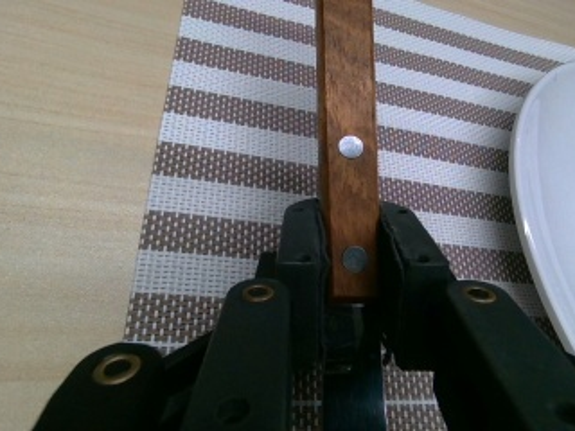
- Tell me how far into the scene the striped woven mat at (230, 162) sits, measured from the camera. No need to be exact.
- 121 mm.
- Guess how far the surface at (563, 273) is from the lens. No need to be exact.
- 122 mm.
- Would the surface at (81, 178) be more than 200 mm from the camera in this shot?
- Nope.
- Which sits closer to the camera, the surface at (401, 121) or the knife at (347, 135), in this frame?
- The knife at (347, 135).
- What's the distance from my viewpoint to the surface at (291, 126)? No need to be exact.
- 132 mm.
